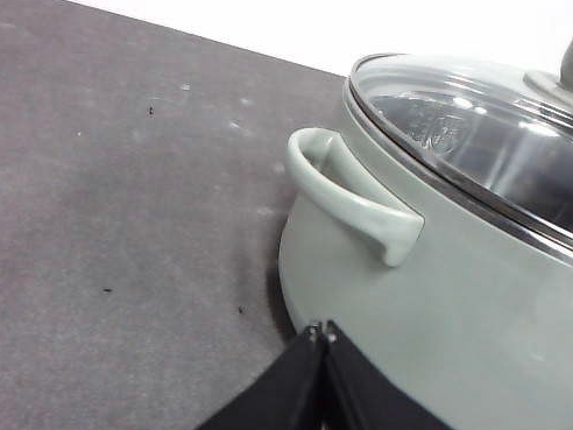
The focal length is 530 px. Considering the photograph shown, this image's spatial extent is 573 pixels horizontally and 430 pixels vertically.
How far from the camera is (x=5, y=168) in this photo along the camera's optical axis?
367 millimetres

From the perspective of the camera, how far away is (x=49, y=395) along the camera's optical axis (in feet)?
0.786

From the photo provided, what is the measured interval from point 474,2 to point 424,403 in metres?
0.686

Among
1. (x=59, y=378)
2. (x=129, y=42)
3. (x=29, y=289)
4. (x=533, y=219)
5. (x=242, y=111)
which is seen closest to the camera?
(x=533, y=219)

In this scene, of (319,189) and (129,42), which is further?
(129,42)

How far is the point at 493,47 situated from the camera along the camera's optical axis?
79.5 centimetres

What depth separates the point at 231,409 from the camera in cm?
8.8

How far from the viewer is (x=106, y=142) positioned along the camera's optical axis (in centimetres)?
43.0

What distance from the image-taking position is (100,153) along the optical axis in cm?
41.4

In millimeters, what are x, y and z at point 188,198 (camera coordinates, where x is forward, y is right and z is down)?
(396, -72, -12)

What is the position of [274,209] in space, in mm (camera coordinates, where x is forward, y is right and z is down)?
(415, -9, -5)

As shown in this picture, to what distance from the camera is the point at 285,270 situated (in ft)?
0.996

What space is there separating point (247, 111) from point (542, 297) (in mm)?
418

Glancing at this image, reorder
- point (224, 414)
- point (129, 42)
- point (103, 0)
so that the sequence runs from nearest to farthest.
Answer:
point (224, 414), point (129, 42), point (103, 0)

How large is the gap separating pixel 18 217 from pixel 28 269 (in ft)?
0.159

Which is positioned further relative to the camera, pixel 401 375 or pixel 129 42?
pixel 129 42

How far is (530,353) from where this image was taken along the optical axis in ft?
0.654

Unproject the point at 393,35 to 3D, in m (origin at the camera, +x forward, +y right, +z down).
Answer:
(0.772, 0.156, -0.261)

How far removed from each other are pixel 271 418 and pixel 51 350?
20.8 centimetres

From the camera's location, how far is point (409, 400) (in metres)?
0.089

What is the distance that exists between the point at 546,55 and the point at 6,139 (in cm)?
75.6

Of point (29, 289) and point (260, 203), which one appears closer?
point (29, 289)

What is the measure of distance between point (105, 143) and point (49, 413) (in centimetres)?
24.3
